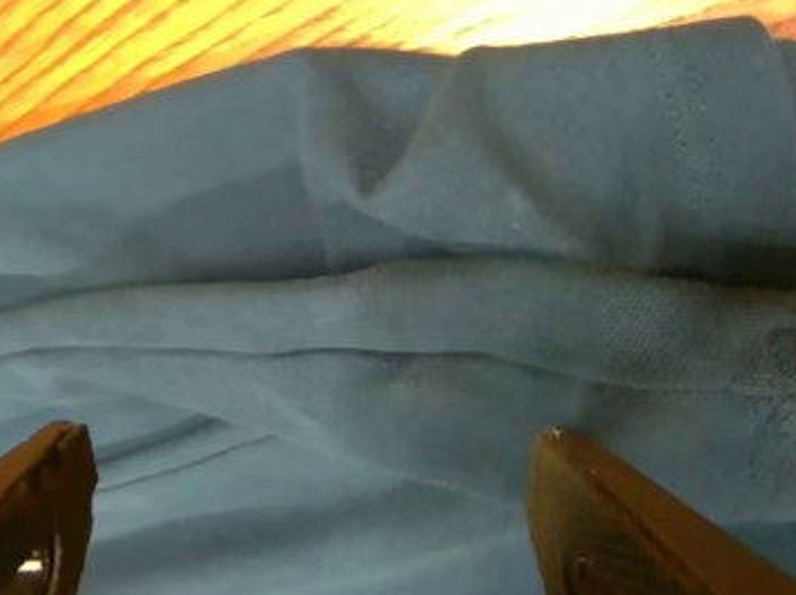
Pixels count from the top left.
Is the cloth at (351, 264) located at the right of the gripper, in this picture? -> Yes.
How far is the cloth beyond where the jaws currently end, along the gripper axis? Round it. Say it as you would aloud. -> Eleven centimetres.
